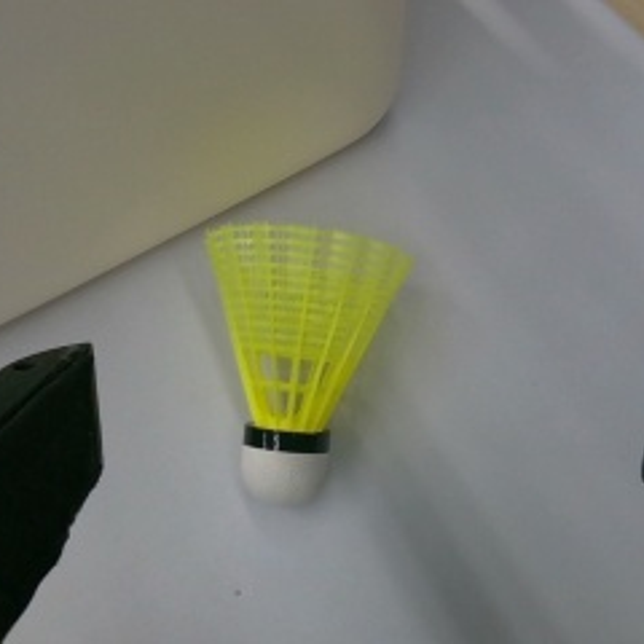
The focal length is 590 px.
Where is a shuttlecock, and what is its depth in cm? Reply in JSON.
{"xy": [307, 280], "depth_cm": 16.7}
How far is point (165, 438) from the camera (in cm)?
20.2
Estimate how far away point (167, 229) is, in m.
0.211
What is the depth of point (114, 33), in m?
0.136
